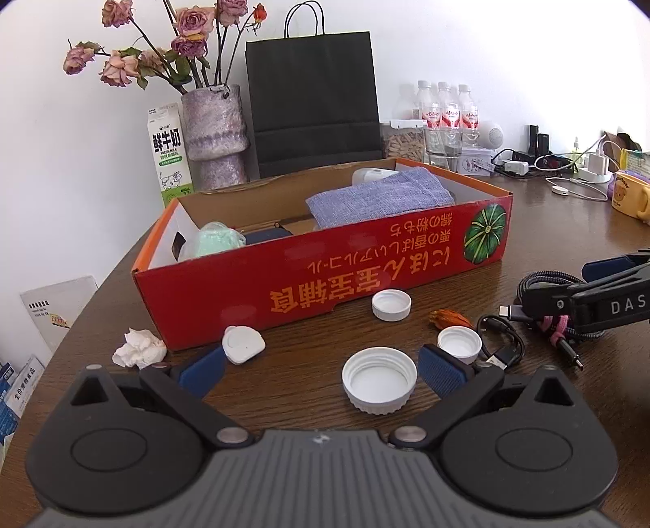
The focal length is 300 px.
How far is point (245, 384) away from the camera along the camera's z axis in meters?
0.179

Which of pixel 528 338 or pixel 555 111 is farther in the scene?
pixel 555 111

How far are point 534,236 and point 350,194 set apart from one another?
245mm

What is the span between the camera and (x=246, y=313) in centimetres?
20.8

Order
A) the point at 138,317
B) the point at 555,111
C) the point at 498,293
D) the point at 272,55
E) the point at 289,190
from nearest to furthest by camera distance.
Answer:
the point at 498,293, the point at 138,317, the point at 289,190, the point at 272,55, the point at 555,111

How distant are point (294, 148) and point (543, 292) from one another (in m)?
0.524

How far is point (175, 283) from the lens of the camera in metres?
0.182

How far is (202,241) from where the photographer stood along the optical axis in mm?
201

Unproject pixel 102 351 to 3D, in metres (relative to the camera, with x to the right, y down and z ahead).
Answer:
(-0.196, 0.071, 0.211)

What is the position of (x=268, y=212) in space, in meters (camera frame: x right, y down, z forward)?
(-0.075, -0.082, 0.412)

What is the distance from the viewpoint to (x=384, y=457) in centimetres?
5.1

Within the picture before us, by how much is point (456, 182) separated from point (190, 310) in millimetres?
307

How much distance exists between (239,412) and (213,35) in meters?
0.654

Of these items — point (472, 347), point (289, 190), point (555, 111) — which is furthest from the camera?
point (555, 111)

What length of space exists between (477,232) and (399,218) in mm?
89

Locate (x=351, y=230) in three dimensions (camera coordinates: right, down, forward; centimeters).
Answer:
(1.9, -2.8, 20.3)

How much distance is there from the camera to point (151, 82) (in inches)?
20.85

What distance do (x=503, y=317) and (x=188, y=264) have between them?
0.223 meters

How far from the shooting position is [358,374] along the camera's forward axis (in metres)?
0.169

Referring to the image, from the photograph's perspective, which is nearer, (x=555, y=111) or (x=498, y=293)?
(x=498, y=293)

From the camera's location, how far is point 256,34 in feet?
1.678

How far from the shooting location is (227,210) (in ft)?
1.286

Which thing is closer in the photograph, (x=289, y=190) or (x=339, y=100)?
(x=289, y=190)
